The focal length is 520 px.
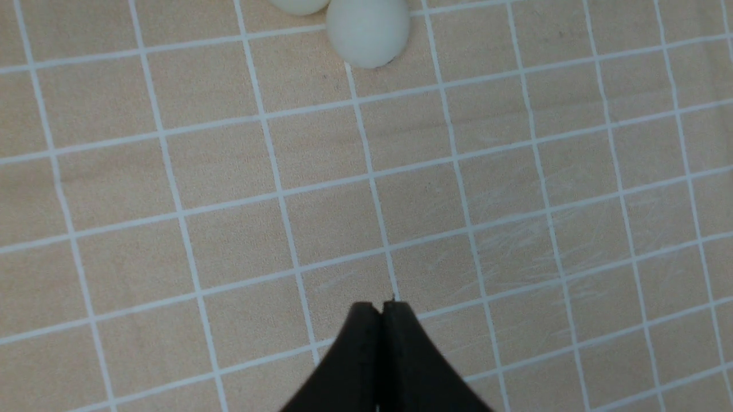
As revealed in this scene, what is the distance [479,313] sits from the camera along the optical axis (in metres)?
0.28

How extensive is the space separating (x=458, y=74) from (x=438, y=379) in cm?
22.1

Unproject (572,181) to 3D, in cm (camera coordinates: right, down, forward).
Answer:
(11.4, -1.8, 29.1)

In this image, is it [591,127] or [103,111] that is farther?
[591,127]

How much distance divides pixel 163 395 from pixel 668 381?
280 mm

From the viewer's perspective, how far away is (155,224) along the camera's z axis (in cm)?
24.3

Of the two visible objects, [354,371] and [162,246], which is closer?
[354,371]

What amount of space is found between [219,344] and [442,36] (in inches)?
7.62

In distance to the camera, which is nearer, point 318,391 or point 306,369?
point 318,391

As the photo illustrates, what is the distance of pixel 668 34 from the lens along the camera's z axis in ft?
1.00

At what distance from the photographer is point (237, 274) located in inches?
9.89

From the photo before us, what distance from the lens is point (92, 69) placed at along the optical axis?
23.7 centimetres

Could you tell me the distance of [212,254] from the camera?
0.25 metres

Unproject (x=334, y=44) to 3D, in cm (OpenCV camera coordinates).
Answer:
(-1.6, -7.9, 24.3)

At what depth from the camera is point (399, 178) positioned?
269 millimetres

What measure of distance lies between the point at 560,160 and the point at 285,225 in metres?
0.16

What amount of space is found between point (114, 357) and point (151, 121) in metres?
0.11

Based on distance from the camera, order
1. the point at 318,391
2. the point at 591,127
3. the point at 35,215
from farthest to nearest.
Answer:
the point at 591,127 > the point at 35,215 > the point at 318,391

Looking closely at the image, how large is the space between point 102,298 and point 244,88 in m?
0.12

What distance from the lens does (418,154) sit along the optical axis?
0.890 feet

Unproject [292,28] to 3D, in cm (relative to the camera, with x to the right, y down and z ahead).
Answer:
(-3.8, -9.1, 25.7)

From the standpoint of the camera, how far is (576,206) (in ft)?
0.96

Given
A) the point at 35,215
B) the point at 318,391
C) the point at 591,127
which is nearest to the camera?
the point at 318,391
